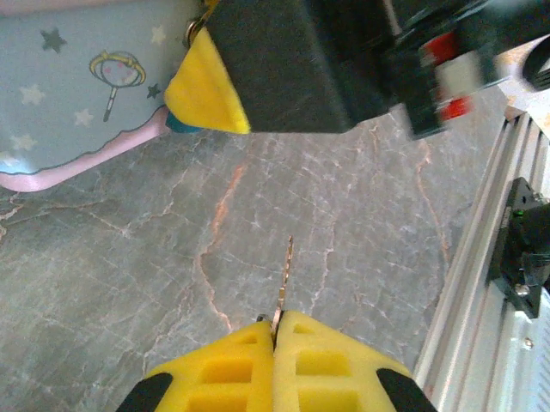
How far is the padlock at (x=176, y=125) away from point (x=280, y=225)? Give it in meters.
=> 0.108 m
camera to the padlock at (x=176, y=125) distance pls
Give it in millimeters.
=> 143 mm
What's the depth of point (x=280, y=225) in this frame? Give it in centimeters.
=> 22.8 cm
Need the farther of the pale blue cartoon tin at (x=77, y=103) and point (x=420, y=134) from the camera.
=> The pale blue cartoon tin at (x=77, y=103)
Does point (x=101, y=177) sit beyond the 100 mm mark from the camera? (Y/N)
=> Y
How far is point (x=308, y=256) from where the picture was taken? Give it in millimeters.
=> 231 mm
